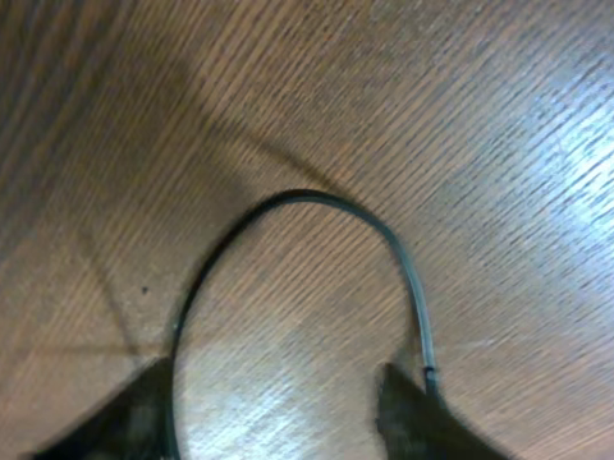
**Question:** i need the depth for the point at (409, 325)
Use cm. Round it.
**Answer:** 15

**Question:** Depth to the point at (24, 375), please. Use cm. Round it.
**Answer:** 18

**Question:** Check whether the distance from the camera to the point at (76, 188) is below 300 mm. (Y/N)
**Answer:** Y

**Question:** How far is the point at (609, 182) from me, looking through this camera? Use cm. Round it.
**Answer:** 12

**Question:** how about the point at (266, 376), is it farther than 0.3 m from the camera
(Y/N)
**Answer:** N

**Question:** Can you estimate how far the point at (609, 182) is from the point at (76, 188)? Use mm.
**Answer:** 166

